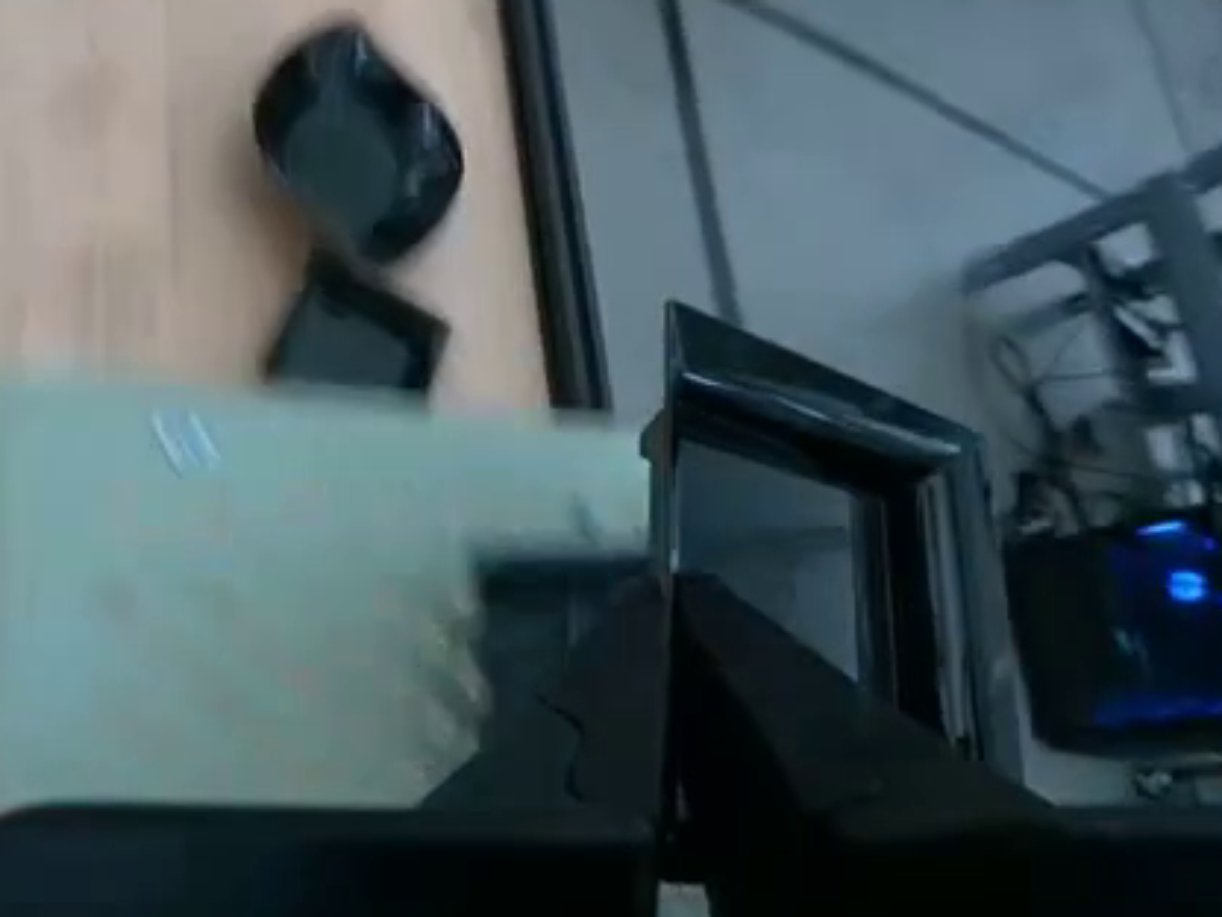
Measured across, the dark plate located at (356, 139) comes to 0.082 m.
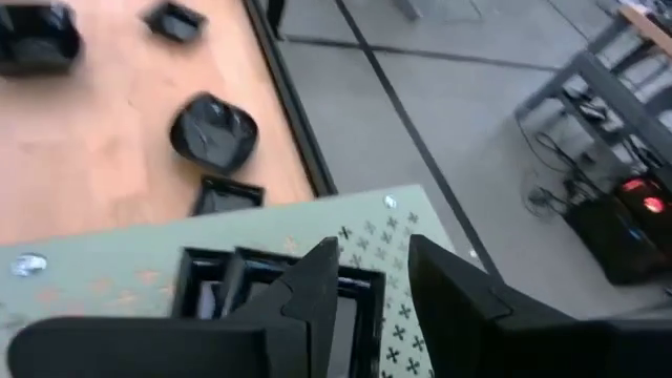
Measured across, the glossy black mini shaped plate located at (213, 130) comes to 0.081 m.
